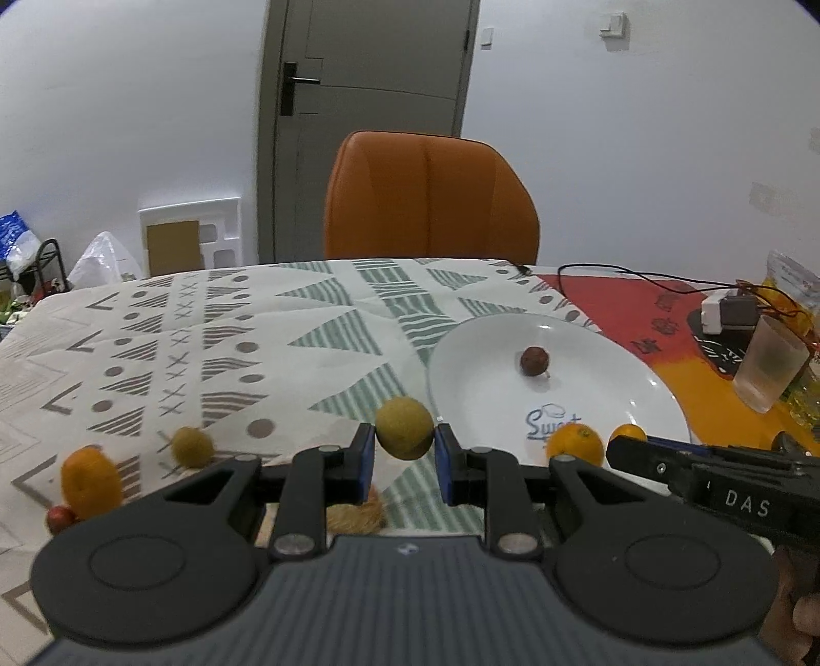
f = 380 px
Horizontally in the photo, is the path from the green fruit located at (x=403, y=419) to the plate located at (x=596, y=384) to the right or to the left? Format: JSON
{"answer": "right"}
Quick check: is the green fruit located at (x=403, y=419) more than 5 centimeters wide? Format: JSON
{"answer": false}
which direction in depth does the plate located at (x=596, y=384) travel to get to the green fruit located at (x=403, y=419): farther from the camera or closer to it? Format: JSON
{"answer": "closer"}
